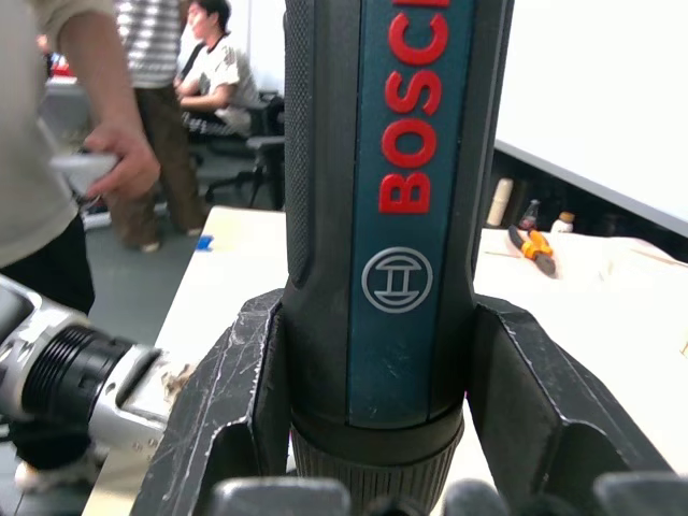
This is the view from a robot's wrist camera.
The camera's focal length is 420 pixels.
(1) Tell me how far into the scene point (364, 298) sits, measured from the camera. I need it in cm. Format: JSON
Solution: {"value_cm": 7.1}
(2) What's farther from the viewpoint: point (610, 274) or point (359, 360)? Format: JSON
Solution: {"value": "point (610, 274)"}
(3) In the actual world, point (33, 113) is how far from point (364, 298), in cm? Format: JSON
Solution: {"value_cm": 65.0}
